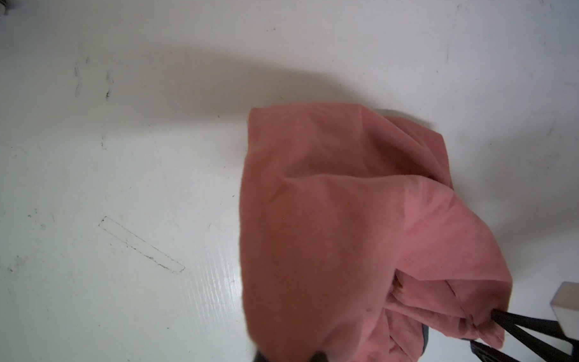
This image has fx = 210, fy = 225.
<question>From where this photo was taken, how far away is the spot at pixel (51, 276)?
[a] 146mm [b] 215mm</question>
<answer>b</answer>
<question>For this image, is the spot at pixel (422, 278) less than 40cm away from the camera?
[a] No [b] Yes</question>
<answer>b</answer>
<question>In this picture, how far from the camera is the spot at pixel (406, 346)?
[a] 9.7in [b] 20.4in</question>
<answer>a</answer>
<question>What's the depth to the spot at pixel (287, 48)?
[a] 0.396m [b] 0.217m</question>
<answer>b</answer>
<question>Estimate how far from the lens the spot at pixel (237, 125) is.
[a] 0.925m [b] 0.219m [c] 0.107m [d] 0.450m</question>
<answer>b</answer>
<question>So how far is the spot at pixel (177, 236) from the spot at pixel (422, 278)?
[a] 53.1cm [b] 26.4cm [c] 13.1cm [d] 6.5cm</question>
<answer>b</answer>
